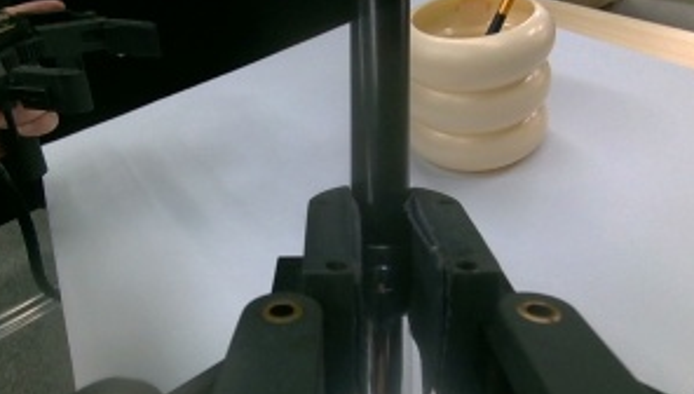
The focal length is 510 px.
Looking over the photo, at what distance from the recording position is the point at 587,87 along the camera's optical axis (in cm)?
41.7

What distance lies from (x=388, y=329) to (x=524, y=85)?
0.274 metres

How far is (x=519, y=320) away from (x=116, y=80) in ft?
2.897

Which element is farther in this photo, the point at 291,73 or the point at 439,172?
the point at 291,73

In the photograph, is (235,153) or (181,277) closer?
(181,277)

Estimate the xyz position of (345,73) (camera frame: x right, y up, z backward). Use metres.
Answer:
(-0.002, 0.124, -0.514)

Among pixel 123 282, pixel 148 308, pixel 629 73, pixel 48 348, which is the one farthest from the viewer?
pixel 48 348

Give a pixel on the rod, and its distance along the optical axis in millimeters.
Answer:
(378,59), 81 millimeters

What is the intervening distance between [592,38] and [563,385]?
0.501 m

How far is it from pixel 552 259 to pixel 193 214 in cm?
25.0

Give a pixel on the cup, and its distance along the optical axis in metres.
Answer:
(481, 83), 0.311 metres

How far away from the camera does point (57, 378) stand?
1111mm

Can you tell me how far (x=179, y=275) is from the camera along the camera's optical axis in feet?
1.096

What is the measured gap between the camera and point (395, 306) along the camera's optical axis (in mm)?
86

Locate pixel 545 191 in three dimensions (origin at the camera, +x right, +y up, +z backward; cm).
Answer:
(12.9, 0.4, -33.5)

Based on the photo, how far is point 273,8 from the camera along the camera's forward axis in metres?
0.920

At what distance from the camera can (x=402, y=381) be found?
0.085 meters

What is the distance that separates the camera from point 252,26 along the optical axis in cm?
91.2

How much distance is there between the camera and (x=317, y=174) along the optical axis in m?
0.392
